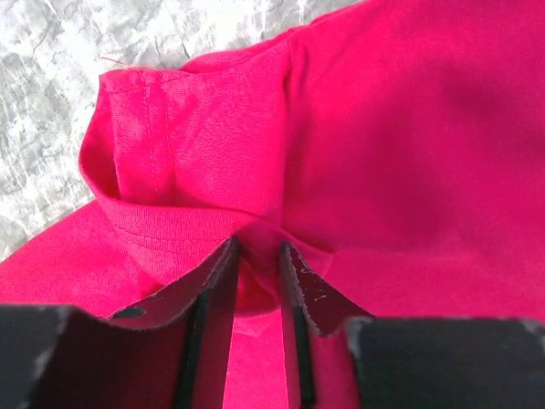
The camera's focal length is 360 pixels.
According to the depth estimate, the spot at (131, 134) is 13.7 cm from the camera.
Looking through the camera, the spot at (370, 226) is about 14.8 cm away.
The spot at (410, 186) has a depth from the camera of 14.1 cm.
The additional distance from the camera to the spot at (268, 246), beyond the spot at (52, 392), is 11.4 cm.
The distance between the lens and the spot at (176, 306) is 8.0 cm.
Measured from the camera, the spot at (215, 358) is 10.1 cm away.
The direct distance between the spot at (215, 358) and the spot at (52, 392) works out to 7.3 cm.
